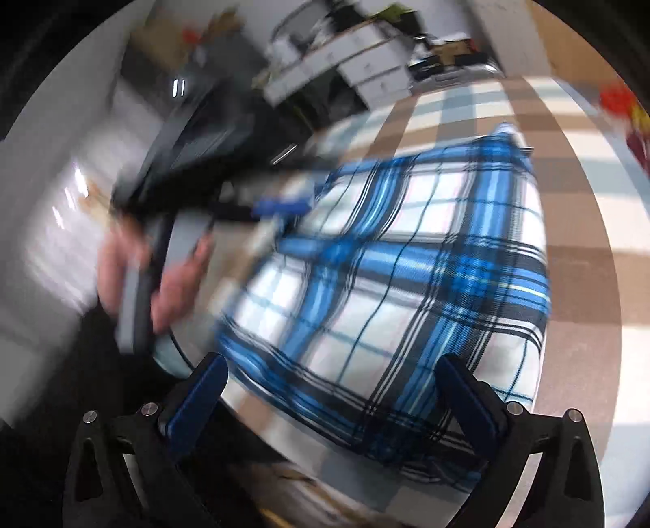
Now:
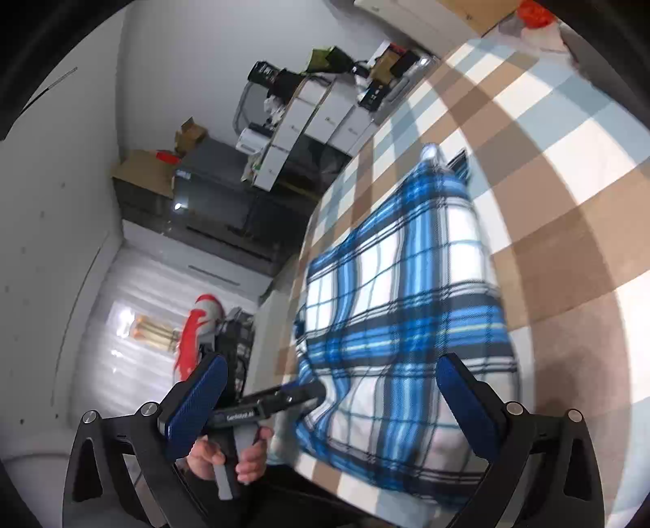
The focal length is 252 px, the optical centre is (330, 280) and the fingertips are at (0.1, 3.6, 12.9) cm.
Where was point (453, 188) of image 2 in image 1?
[531, 168]
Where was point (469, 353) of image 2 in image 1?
[524, 315]
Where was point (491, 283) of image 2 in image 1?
[546, 262]
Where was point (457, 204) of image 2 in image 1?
[532, 181]
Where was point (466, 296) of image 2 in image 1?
[534, 260]
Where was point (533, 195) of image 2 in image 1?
[576, 219]
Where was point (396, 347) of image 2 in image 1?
[439, 278]
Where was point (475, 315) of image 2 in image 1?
[538, 282]
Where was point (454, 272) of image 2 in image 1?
[524, 234]
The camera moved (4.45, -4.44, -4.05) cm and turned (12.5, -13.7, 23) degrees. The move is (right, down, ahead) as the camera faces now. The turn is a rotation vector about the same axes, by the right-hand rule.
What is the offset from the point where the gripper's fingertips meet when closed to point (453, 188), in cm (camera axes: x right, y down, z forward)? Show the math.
Match in image 1: (531, 168)
Lens distortion: too large to triangulate
Estimated depth ~ 15.8 cm
Right of the camera ~ 9.0 cm
Down from the camera ~ -6.7 cm
Offset = (right, down, depth) - fingertips = (9.0, -6.7, 15.8) - (0.1, 3.6, 12.9) = (8.9, -10.3, 2.9) cm
Between the fingers? no
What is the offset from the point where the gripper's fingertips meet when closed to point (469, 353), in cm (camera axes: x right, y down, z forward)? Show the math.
Match in image 1: (524, 315)
Lens distortion: too large to triangulate
Estimated depth ~ 11.3 cm
Right of the camera ~ 7.3 cm
Down from the camera ~ 3.8 cm
Offset = (right, down, depth) - fingertips = (7.3, 3.8, 11.3) - (0.1, 3.6, 12.9) = (7.2, 0.2, -1.6) cm
Between the fingers? no
